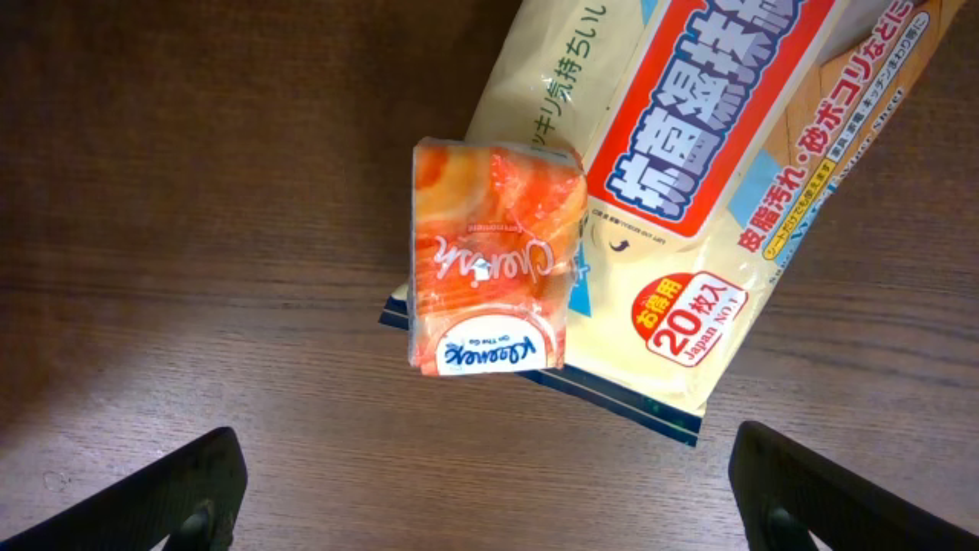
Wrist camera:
How far does the hand need to go straight ahead to be even with the small orange packet at column 500, row 193, in m? Reply in plain English.
Answer:
It's 0.073 m.
Need the vertical delta between the gripper's pointing axis and the small orange packet at column 500, row 193 in end-effector coordinates. Give it in m. Reply in plain English.
Answer:
Roughly 0.029 m up.
how far is the small orange packet at column 500, row 193 off the gripper centerline, left or right, in m? Reply in plain English.
Answer:
It's 0.004 m right.
